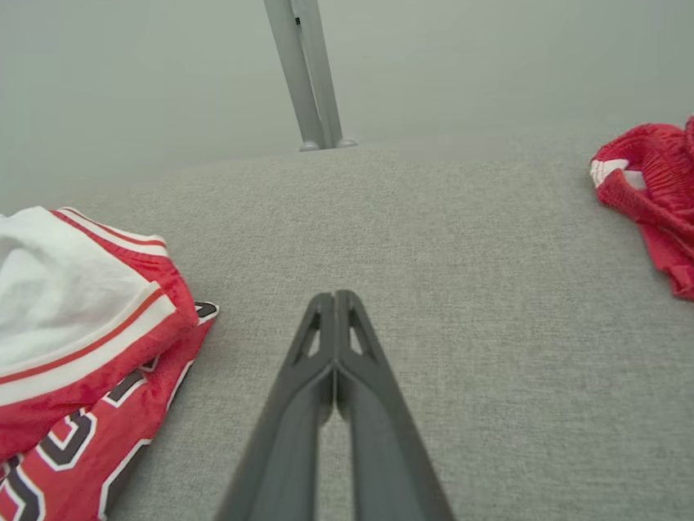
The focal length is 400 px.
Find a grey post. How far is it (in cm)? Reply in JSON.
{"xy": [304, 60], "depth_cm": 62.8}
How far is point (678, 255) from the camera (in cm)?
20.2
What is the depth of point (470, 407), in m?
0.18
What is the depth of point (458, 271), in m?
0.24
